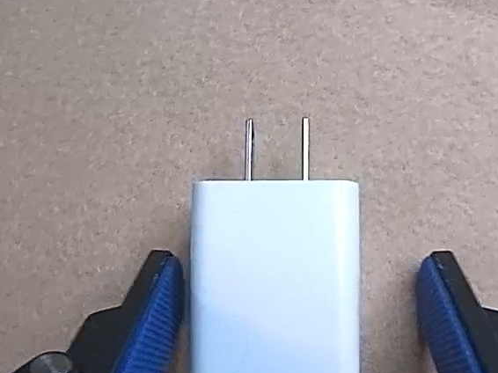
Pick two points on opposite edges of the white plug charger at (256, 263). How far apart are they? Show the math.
Real span ≈ 3.3 cm
Edges: (190, 263), (359, 263)
Span in the image = 359 − 190 = 169 px
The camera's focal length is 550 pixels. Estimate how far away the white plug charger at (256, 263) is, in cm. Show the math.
Depth = focal length × real span ÷ span in the image = 550 × 3.3 ÷ 169 = 10.7 cm
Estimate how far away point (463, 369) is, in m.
0.082
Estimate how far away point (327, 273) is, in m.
0.102
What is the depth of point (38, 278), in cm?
12.5
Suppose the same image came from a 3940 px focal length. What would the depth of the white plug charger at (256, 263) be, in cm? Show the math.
Depth = focal length × real span ÷ span in the image = 3940 × 3.3 ÷ 169 = 76.9 cm
